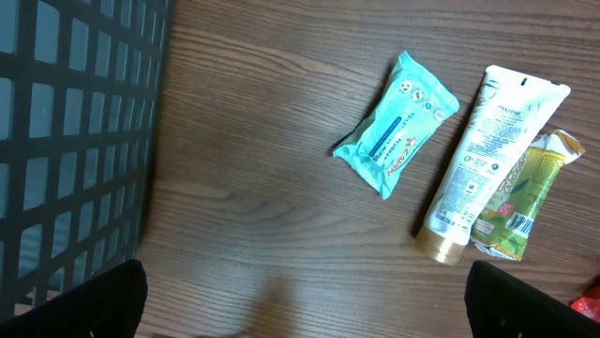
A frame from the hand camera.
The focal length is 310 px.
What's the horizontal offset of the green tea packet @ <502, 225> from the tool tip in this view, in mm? The lateral shift required before the jaws line up with the green tea packet @ <502, 225> is 203 mm to the right.
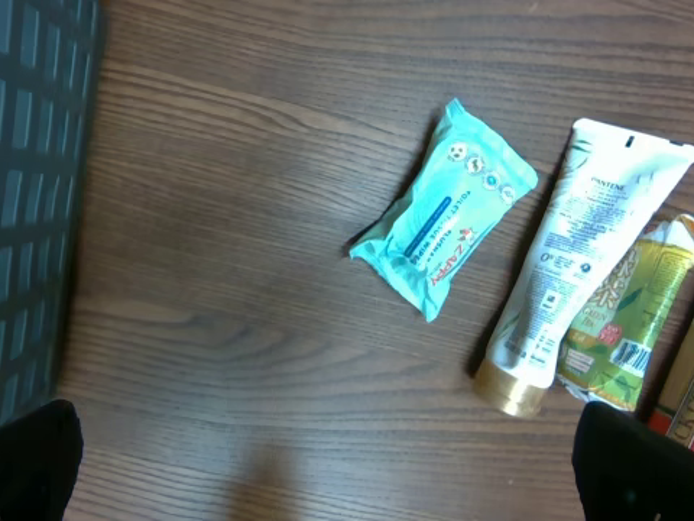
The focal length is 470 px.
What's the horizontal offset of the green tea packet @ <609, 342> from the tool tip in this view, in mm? The lateral shift required before the jaws line up with the green tea packet @ <609, 342> is 196 mm to the right.
